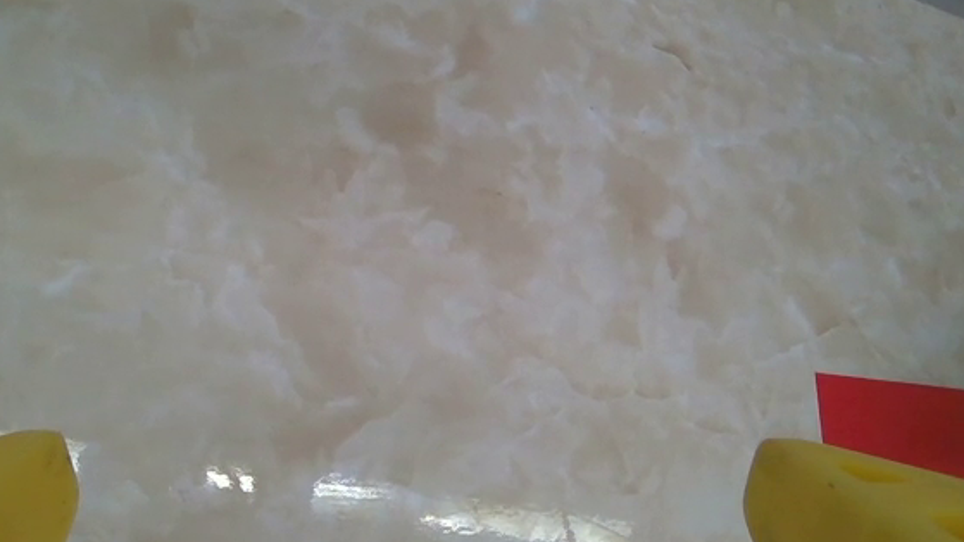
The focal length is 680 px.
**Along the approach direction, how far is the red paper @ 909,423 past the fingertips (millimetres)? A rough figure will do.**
216 mm

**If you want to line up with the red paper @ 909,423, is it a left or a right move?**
Right

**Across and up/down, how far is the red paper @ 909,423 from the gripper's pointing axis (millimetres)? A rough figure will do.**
Right: 275 mm / down: 190 mm

